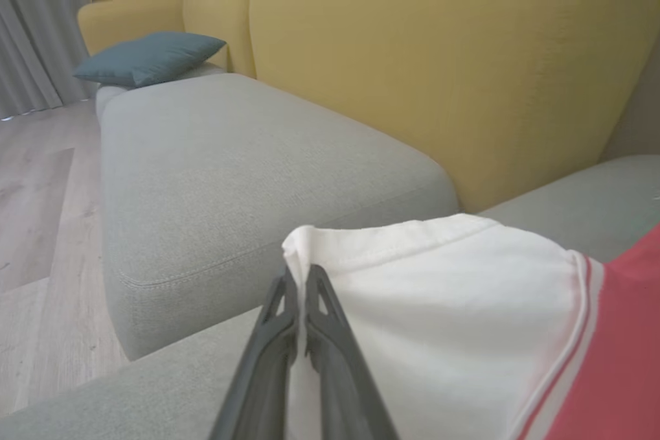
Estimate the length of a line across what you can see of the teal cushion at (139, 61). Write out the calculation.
Real span ~ 62.6 cm
Edge pixels: (78, 77), (223, 41)
Apparent span = sqrt((223 - 78)**2 + (77 - 41)**2) = 149 px
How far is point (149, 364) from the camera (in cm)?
25.1
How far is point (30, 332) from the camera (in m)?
0.74
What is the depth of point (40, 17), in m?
2.35
